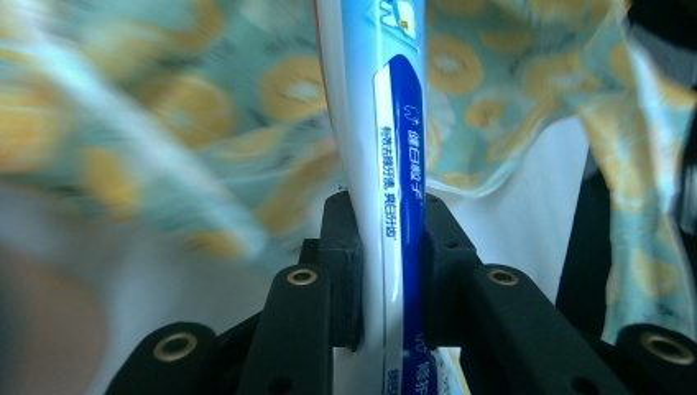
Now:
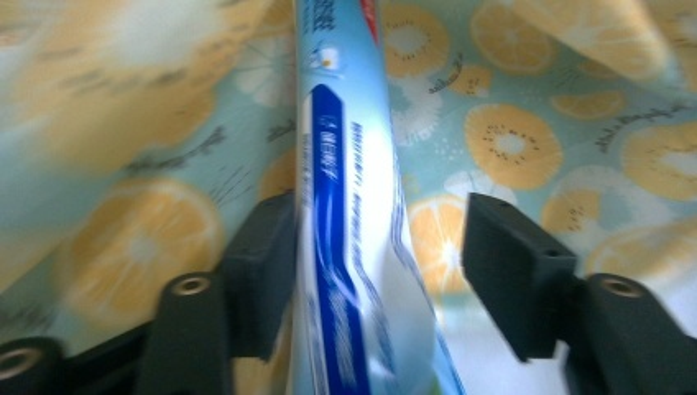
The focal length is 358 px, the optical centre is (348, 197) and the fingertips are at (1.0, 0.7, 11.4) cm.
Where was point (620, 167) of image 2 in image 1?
[521, 86]
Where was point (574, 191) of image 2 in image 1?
[488, 99]
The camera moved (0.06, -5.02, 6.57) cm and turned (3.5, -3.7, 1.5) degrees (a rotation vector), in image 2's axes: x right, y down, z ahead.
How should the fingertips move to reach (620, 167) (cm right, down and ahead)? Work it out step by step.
Same point in image 1: (521, 86)
Lens distortion: small
Without the rotation = (521, 86) rotated by (-3.5, 3.7, -1.5) degrees = (544, 101)
Parallax in x = 544 - 620 = -76 px
Pixels from centre = 544 - 348 = 196 px
Depth = (focal length * move right - pixels from centre * move ahead) / parallax = (358 * 0.06 - 196 * 6.57) / (-76) = (21.48 - 1287.72) / (-76) = -1266.24 / (-76) = 16.7 cm
Right of the camera ≈ 12.8 cm
Down from the camera ≈ -1.5 cm
From the fingertips = (right, down, depth) - fingertips = (12.8, -1.5, 16.7) - (1.0, 0.7, 11.4) = (11.8, -2.2, 5.3) cm
Between the fingers? no
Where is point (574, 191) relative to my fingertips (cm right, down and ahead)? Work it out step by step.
Same point in image 1: (488, 99)
Lens distortion: small
Without the rotation = (488, 99) rotated by (-3.5, 3.7, -1.5) degrees = (511, 116)
Parallax in y = 116 - 191 = -75 px
Pixels from centre = 116 - 197 = -81 px
Depth = (focal length * move down - pixels from centre * move ahead) / parallax = (358 * (-5.02) - (-81) * 6.57) / (-75) = (-1797.16 - (-532.17)) / (-75) = -1264.99 / (-75) = 16.9 cm
Right of the camera = (x - centre x) * depth / focal length = (574 - 348) * 16.9 / 358 = 10.7 cm
Down from the camera = (y - centre y) * depth / focal length = (191 - 197) * 16.9 / 358 = -0.3 cm
From the fingertips = (right, down, depth) - fingertips = (10.7, -0.3, 16.9) - (1.0, 0.7, 11.4) = (9.7, -1.0, 5.5) cm
Between the fingers? no
